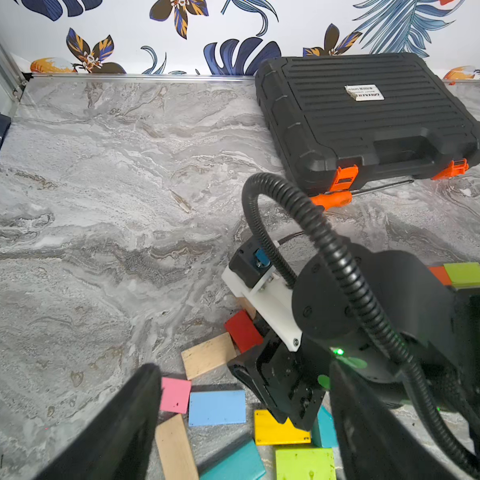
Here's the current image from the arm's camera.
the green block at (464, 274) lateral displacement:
Right by 32 centimeters.
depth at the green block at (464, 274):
40 centimeters.
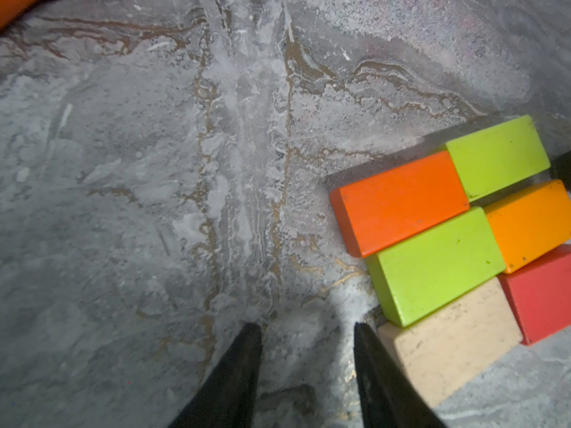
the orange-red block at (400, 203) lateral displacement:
Right by 4 centimeters.
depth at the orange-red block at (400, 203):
10 centimeters.
